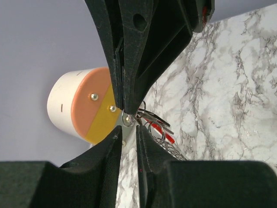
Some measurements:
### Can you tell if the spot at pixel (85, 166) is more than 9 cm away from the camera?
no

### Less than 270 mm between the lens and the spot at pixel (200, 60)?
no

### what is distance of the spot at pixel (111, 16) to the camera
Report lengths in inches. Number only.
4.2

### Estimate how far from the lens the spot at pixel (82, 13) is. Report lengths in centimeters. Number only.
76.2

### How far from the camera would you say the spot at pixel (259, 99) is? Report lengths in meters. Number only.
0.464

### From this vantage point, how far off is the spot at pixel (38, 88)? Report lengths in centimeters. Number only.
60.0

